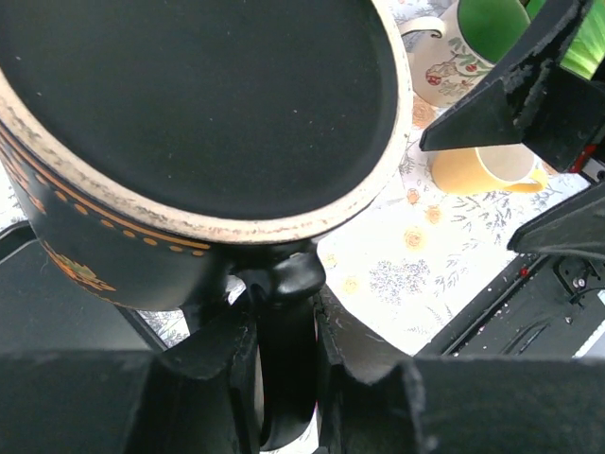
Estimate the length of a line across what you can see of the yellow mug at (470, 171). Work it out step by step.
Real size: about 12.1 cm
Opposite edges: (431, 173), (537, 168)
Size in pixels = sqrt((537 - 431)^2 + (173 - 168)^2) = 106 px
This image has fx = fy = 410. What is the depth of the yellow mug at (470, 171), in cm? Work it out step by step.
Depth = focal length * real size / size in pixels = 410 * 12.1 / 106 = 46.8 cm
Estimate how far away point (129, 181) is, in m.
0.082
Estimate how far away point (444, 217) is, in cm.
52.8
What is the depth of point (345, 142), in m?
0.105
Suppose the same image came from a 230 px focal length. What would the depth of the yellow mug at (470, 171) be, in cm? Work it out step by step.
Depth = focal length * real size / size in pixels = 230 * 12.1 / 106 = 26.3 cm
